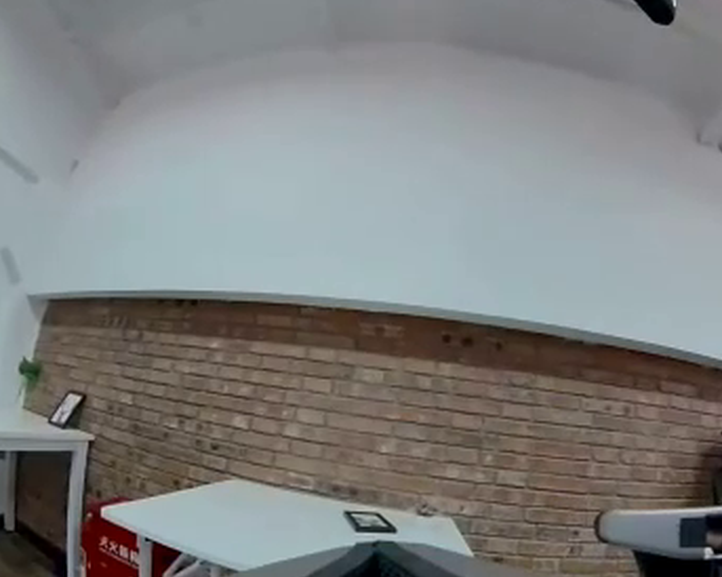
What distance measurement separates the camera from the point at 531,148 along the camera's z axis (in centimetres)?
126.8

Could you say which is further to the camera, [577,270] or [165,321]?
[165,321]

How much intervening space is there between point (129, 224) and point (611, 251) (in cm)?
209.9

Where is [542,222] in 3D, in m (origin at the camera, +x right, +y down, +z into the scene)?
(0.659, -0.272, 1.109)

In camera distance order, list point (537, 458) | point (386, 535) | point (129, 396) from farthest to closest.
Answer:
point (129, 396) → point (537, 458) → point (386, 535)

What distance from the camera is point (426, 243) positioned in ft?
3.688

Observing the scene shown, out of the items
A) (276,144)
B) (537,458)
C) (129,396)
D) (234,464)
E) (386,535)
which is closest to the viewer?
(386,535)

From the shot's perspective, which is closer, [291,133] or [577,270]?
[577,270]

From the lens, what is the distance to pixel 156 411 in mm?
1135

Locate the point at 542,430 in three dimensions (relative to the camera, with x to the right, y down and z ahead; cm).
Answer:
(63.2, 46.0, 91.8)

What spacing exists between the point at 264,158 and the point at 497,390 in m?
1.365

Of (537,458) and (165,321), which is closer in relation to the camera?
(537,458)

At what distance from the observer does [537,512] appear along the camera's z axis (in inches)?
31.11

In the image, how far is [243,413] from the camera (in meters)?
1.082

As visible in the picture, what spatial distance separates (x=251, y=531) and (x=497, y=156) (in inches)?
59.66

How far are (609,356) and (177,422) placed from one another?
172.6 centimetres

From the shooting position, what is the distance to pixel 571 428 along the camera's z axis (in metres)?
0.904

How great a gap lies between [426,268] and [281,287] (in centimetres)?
50.9

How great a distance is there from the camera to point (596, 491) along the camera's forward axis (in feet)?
2.580

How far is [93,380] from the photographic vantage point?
1255 mm

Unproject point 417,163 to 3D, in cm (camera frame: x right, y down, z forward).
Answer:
(22.2, -50.9, 128.5)

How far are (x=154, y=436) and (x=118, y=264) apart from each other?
32.32 inches

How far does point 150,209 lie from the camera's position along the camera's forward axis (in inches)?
56.30
